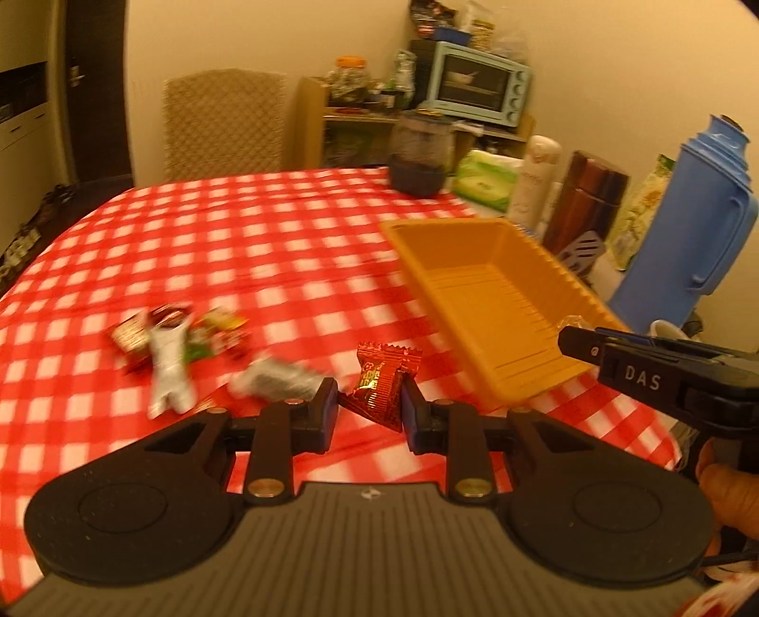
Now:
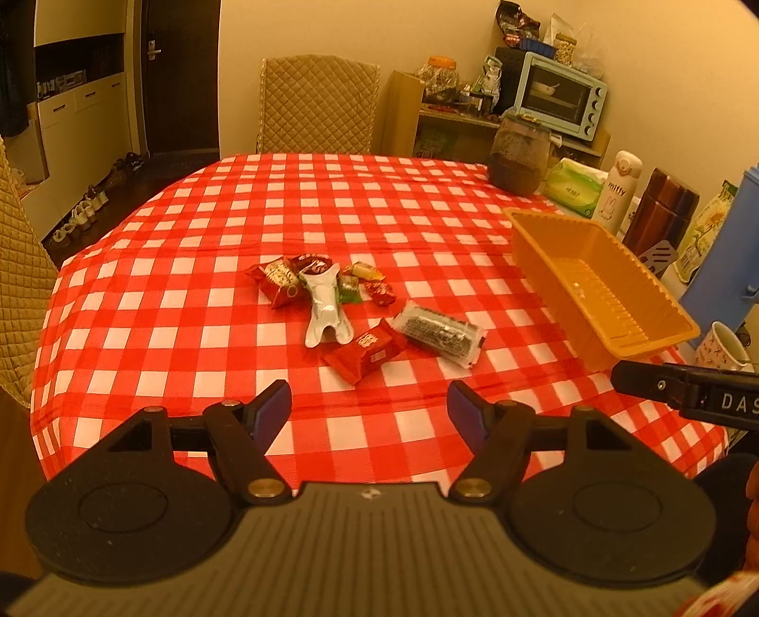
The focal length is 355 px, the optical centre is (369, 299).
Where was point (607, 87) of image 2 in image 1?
[529, 69]
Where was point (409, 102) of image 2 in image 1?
[315, 108]
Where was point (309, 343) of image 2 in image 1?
[151, 413]
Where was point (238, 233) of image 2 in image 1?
[110, 286]
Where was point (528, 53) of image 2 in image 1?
[440, 43]
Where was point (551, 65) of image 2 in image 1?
[467, 52]
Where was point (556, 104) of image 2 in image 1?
[475, 92]
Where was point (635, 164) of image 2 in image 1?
[552, 149]
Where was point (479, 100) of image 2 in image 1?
[391, 97]
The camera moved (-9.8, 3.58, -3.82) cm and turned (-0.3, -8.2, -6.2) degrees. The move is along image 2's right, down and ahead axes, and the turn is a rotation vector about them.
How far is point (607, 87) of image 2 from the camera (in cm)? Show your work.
Same point in image 1: (529, 69)
Lens distortion: too large to triangulate
Depth by eye ≈ 105.2 cm
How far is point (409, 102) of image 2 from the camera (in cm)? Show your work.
Same point in image 1: (315, 108)
Lens distortion: too large to triangulate
Depth by eye ≈ 110.8 cm
